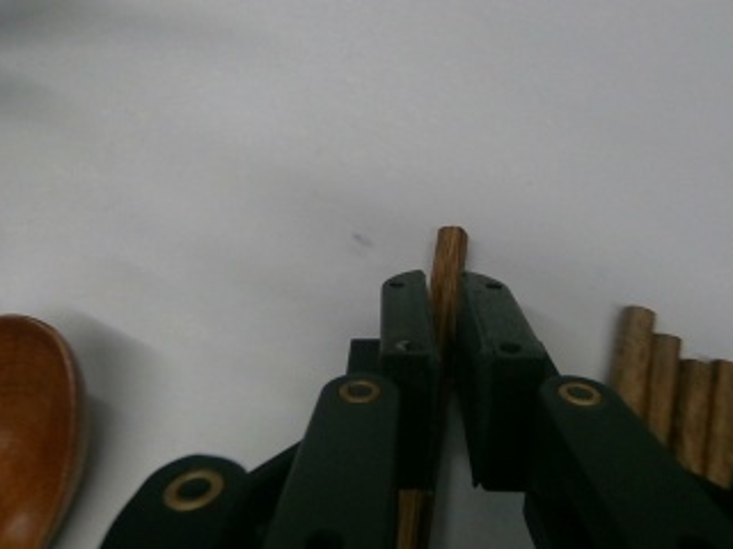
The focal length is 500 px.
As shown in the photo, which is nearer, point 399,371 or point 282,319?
point 399,371

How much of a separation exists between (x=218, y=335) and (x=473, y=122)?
3.49 inches

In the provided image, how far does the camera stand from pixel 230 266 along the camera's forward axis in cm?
12.2

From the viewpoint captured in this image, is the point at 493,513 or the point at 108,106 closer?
the point at 493,513

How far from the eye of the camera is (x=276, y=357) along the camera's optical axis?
4.45 inches

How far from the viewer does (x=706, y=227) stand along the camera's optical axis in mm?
125

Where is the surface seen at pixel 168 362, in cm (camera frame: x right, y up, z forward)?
(-4.4, -2.0, 11.3)

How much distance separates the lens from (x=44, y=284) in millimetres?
121

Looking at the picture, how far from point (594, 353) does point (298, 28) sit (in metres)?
0.13

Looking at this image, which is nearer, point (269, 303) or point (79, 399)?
point (79, 399)

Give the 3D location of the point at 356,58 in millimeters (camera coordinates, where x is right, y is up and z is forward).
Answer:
(-3, 65, 148)

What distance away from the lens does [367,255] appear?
4.85 inches

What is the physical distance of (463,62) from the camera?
0.484 feet

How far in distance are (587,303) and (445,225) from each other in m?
0.04

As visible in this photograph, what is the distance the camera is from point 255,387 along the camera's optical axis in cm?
11.1

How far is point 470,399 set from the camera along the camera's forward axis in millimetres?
79

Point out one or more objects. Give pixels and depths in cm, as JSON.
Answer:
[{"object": "chopstick", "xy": [450, 280], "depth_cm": 9.7}]

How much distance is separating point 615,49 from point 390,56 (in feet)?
0.23
